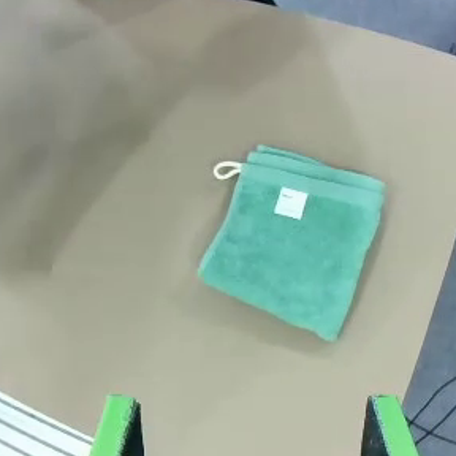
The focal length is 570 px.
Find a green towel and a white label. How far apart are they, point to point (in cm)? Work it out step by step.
Green towel: pixel (288, 252), depth ≈ 63.0 cm
White label: pixel (292, 201), depth ≈ 64.6 cm
Offset across the image ≈ 5.8 cm
Depth offset = 64.6 - 63.0 = 1.6 cm
Distance = √(offset across the image² + depth offset²) = √(5.8² + 1.6²) = 6.0 cm
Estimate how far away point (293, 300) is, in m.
0.613
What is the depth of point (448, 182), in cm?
65.6
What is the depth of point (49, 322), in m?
0.675
